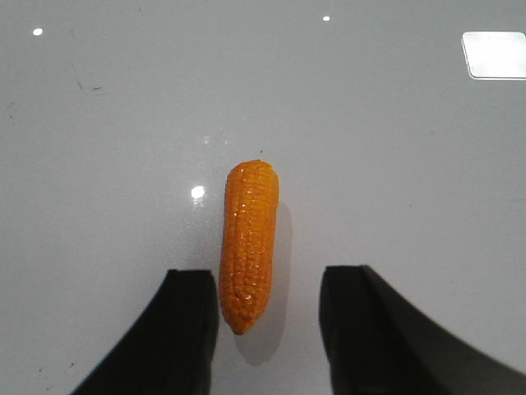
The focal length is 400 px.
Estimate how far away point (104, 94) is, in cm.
44.1
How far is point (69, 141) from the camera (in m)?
0.410
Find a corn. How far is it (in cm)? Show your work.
Position in the image: (252, 189)
Endpoints: (242, 333), (254, 160)
Size in pixels = √((254 − 242)² + (333 − 160)²) = 173 px
Physical size ≈ 13.4 cm
Depth = focal length × physical size ÷ size in pixels = 400 × 13.4 ÷ 173 = 31.0 cm
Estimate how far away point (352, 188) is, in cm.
36.5
